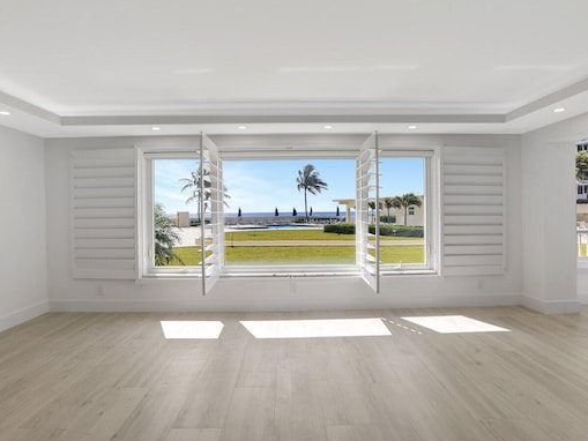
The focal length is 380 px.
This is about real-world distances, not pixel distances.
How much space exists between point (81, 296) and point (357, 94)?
13.0 ft

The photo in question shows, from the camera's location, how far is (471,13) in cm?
210

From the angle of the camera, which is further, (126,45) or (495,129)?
(495,129)

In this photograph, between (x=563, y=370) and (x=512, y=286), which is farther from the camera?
(x=512, y=286)

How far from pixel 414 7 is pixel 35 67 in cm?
271

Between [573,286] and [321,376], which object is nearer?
[321,376]

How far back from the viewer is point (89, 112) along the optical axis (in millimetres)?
3966

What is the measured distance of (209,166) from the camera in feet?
13.3

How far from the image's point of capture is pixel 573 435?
6.84 ft

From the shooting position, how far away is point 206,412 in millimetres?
2333

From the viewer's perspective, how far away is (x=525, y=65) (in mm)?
2876

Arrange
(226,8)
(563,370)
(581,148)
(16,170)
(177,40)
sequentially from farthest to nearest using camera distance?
(581,148) → (16,170) → (563,370) → (177,40) → (226,8)

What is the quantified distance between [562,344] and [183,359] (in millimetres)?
3332

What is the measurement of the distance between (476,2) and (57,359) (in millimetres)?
3926

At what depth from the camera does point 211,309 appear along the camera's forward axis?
4.56 metres

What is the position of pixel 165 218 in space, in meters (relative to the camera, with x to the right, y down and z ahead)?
(-1.66, -0.02, 4.87)

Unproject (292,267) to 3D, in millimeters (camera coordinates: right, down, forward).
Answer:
(-17, 600, 4887)

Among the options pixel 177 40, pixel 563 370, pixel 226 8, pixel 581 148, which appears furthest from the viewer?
pixel 581 148

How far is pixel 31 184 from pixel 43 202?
0.28 m

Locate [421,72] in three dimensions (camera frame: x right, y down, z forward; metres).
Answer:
(1.00, -1.17, 2.98)

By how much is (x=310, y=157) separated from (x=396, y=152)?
3.58 ft

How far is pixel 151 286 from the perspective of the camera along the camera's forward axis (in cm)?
456

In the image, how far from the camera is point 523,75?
10.1ft
